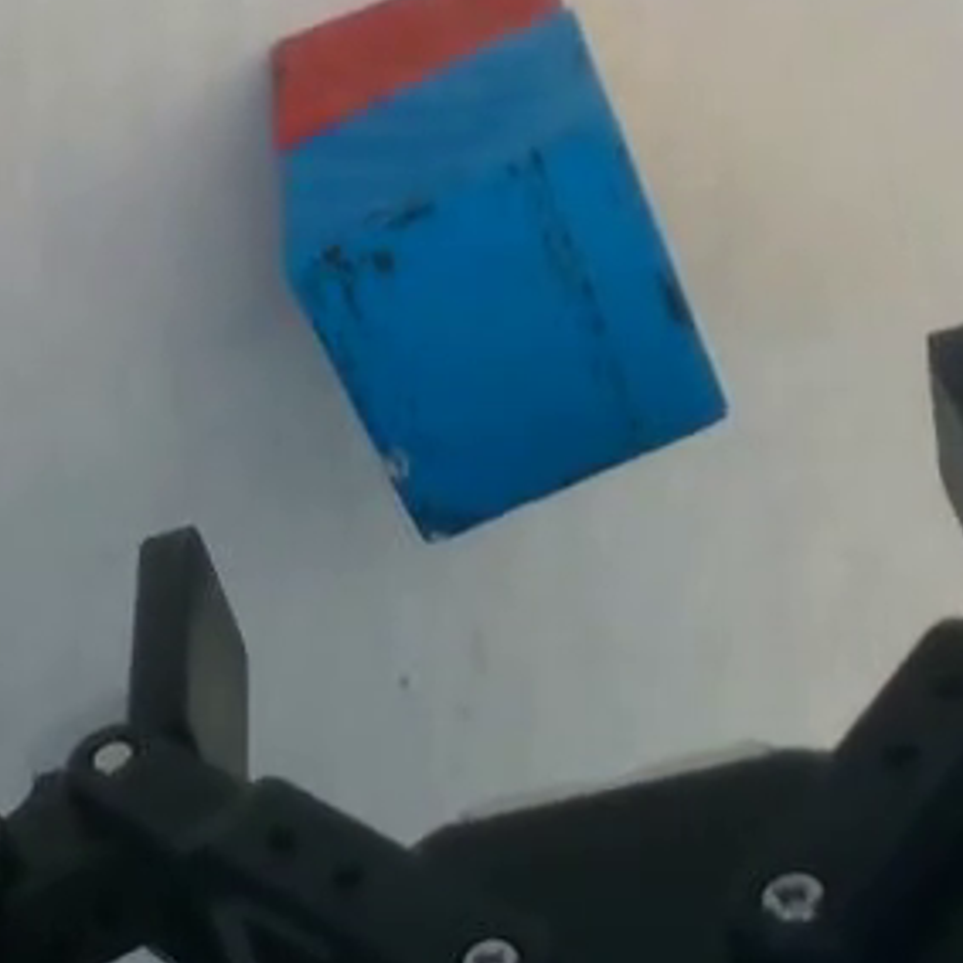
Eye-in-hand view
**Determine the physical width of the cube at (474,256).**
4.9cm.

